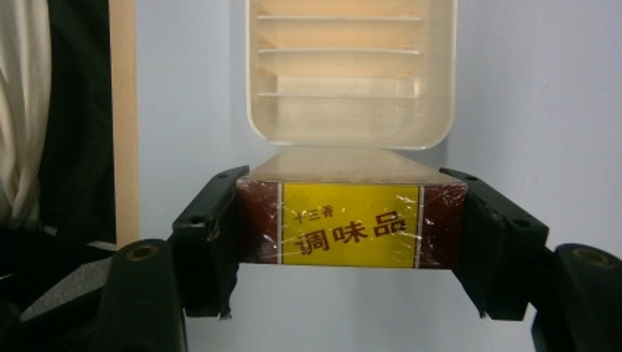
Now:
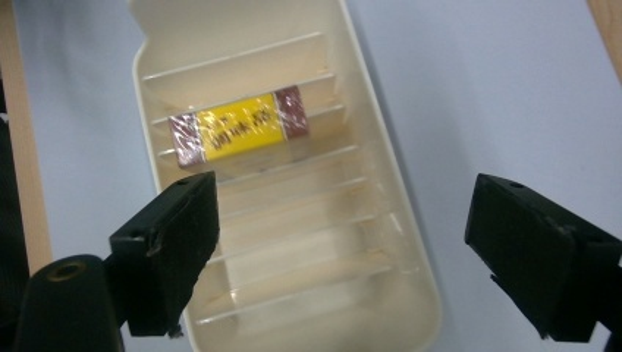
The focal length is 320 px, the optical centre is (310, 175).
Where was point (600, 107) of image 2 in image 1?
out of view
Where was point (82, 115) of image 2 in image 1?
out of view
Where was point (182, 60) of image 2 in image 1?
out of view
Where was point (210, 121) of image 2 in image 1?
out of view
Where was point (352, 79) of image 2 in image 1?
out of view
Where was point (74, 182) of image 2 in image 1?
out of view
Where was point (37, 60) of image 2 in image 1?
out of view
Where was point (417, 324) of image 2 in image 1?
[427, 134]
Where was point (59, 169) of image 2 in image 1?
out of view
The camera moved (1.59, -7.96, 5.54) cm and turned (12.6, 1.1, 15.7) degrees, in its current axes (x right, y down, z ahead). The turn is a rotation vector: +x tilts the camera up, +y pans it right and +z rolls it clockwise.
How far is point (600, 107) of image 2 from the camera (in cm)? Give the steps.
Same point in image 1: out of view, so can't triangulate
Estimated depth: about 27.5 cm
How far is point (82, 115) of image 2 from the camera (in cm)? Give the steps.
Same point in image 1: out of view, so can't triangulate
Estimated depth: about 26.5 cm
